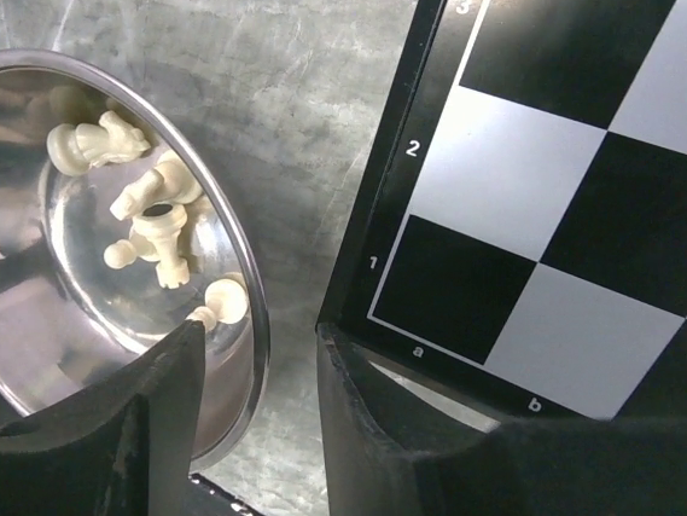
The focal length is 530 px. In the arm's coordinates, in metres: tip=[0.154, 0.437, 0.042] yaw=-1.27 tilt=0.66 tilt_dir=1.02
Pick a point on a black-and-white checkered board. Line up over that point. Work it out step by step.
Black-and-white checkered board: pixel (587, 251)
Spot straight below the gripper: (301, 292)
Error right in the image ≈ 0.076 m
Error up in the image ≈ 0.032 m
Image right, in the arm's axes = (cos(yaw), sin(yaw)) = (cos(-1.27), sin(-1.27)) = (0.296, -0.955)
Image up, in the arm's axes = (-sin(yaw), cos(yaw)) = (0.955, 0.296)
Move = error right × image right + error up × image up = 0.076 × (0.296, -0.955) + 0.032 × (0.955, 0.296) = (0.053, -0.063) m
New position = tip + move = (0.154, 0.437) + (0.053, -0.063) = (0.207, 0.374) m
Length of the move = √(0.053² + (-0.063)²) = 0.082 m
Already lined up (within 0.02 m)? 0.082 ≥ 0.02, so no
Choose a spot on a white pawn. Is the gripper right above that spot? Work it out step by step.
White pawn: pixel (86, 145)
Spot straight below the gripper: (301, 292)
Error right in the image ≈ -0.073 m
Error up in the image ≈ 0.045 m
Image right, in the arm's axes = (cos(yaw), sin(yaw)) = (cos(-1.27), sin(-1.27)) = (0.296, -0.955)
Image up, in the arm's axes = (-sin(yaw), cos(yaw)) = (0.955, 0.296)
Move = error right × image right + error up × image up = -0.073 × (0.296, -0.955) + 0.045 × (0.955, 0.296) = (0.021, 0.083) m
New position = tip + move = (0.154, 0.437) + (0.021, 0.083) = (0.175, 0.520) m
Length of the move = √(0.021² + 0.083²) = 0.086 m
Lined up (within 0.02 m)? 0.086 ≥ 0.02, so no
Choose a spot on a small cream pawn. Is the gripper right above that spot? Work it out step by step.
Small cream pawn: pixel (225, 309)
Spot straight below the gripper: (301, 292)
Error right in the image ≈ -0.025 m
Error up in the image ≈ -0.009 m
Image right, in the arm's axes = (cos(yaw), sin(yaw)) = (cos(-1.27), sin(-1.27)) = (0.296, -0.955)
Image up, in the arm's axes = (-sin(yaw), cos(yaw)) = (0.955, 0.296)
Move = error right × image right + error up × image up = -0.025 × (0.296, -0.955) + (-0.009) × (0.955, 0.296) = (-0.016, 0.021) m
New position = tip + move = (0.154, 0.437) + (-0.016, 0.021) = (0.138, 0.458) m
Length of the move = √((-0.016)² + 0.021²) = 0.026 m
Lined up (within 0.02 m)? 0.026 ≥ 0.02, so no
